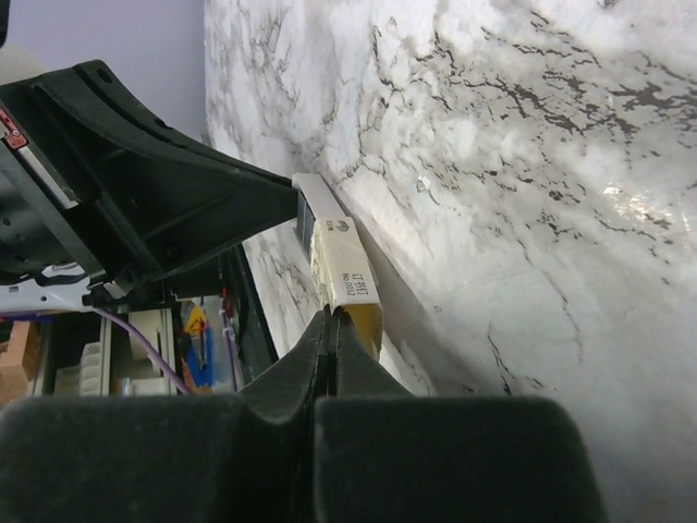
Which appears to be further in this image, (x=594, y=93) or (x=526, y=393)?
(x=526, y=393)

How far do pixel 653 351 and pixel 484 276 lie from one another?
44mm

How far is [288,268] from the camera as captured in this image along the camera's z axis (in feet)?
0.941

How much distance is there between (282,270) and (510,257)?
0.720ft

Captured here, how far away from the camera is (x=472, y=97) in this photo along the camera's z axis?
10.9 cm

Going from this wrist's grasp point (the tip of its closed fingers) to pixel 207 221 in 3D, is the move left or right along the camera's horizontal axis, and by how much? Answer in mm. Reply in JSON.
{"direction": "left", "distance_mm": 66}

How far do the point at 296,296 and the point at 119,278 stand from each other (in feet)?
0.349

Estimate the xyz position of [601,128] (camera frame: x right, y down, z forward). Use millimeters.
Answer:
(46, -25, 78)

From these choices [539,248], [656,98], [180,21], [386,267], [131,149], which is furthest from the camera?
[180,21]

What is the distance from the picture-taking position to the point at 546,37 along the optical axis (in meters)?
0.087

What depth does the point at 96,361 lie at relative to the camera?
247.5 cm

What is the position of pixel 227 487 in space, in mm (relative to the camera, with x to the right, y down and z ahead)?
(-10, 19, 35)

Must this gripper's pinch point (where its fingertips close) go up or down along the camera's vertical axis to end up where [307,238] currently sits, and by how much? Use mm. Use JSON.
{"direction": "up", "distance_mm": 32}

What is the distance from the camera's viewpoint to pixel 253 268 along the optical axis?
0.403 m

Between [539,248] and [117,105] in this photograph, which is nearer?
[539,248]

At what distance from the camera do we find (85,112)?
177 millimetres

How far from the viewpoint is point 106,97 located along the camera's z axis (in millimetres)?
195

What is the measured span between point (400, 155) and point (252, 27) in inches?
9.68

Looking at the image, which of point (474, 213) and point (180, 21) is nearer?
point (474, 213)

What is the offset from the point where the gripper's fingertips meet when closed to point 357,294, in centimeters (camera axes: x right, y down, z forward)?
(0.8, -1.0, -1.0)

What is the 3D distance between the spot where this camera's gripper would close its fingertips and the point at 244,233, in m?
0.093

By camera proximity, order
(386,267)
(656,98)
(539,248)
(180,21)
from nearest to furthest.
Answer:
(656,98) < (539,248) < (386,267) < (180,21)

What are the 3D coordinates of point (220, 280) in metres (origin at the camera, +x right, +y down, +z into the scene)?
(-0.157, 0.020, 0.512)

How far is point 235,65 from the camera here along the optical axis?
1.296 feet

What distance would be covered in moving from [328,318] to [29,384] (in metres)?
2.762

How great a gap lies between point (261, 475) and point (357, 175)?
0.142 metres

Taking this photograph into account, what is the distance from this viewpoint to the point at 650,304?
7.2 cm
